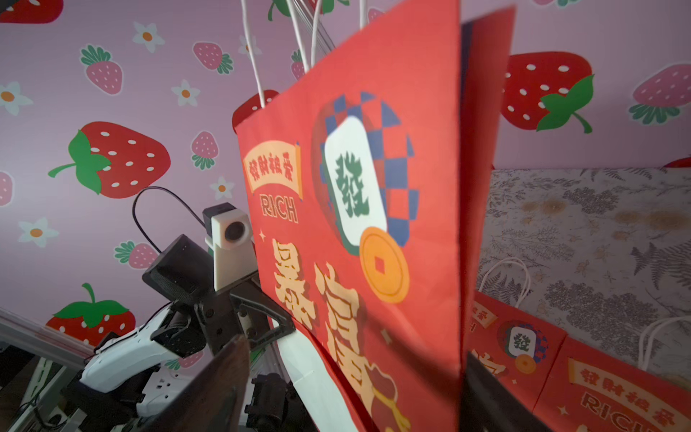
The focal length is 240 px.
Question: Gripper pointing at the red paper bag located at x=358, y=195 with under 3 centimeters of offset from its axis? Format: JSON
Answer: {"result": false}

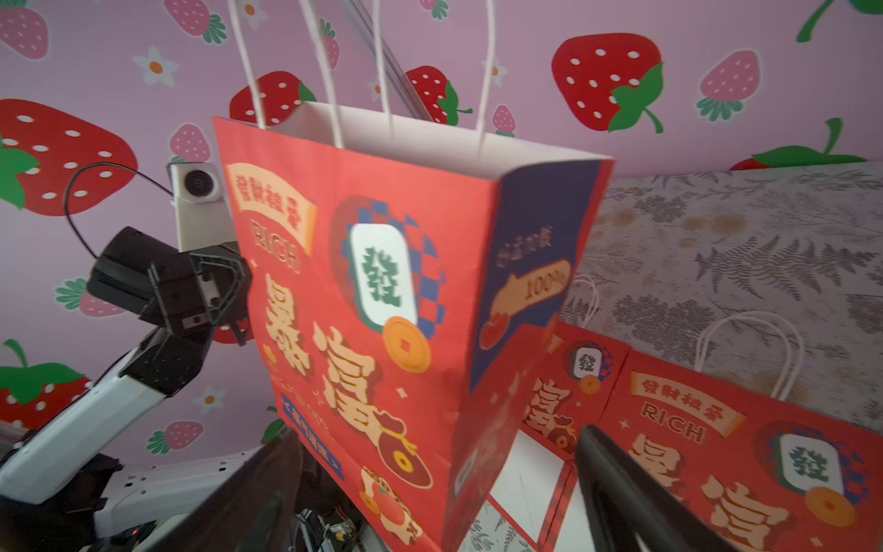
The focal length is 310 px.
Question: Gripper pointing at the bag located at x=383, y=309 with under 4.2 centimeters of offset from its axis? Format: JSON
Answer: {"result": true}

